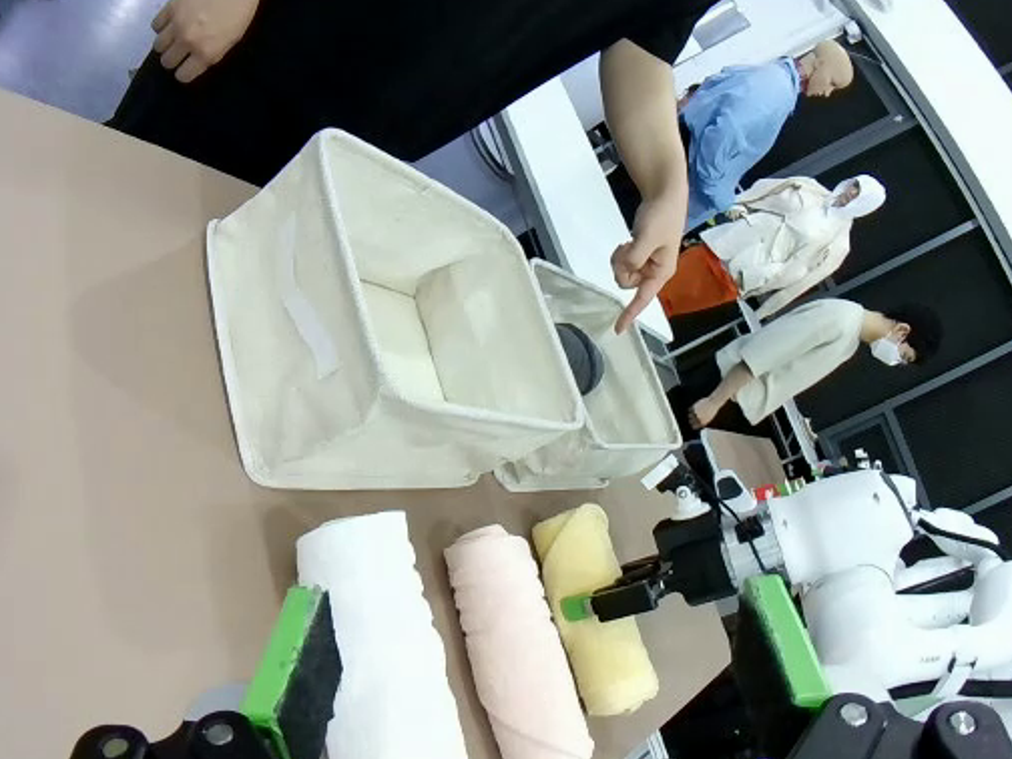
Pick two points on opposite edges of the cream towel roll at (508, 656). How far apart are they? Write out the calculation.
Real size: about 7.2 cm
Edges: (472, 669), (558, 641)
Size in the image = sqrt((558 - 472)^2 + (669 - 641)^2) = 90 px
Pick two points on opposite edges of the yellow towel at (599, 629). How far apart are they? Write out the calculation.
Real size: about 20.7 cm
Edges: (564, 515), (624, 711)
Size in the image = sqrt((624 - 564)^2 + (711 - 515)^2) = 205 px
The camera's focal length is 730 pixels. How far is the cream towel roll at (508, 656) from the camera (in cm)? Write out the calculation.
Depth = focal length * real size / size in the image = 730 * 7.2 / 90 = 58.4 cm
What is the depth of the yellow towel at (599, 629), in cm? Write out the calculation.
Depth = focal length * real size / size in the image = 730 * 20.7 / 205 = 73.7 cm
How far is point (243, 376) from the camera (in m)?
0.477
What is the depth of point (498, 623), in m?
0.556
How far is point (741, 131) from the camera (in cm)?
209.8
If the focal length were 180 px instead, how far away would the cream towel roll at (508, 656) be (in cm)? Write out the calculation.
Depth = focal length * real size / size in the image = 180 * 7.2 / 90 = 14.4 cm
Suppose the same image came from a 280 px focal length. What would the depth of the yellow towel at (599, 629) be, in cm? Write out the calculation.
Depth = focal length * real size / size in the image = 280 * 20.7 / 205 = 28.3 cm
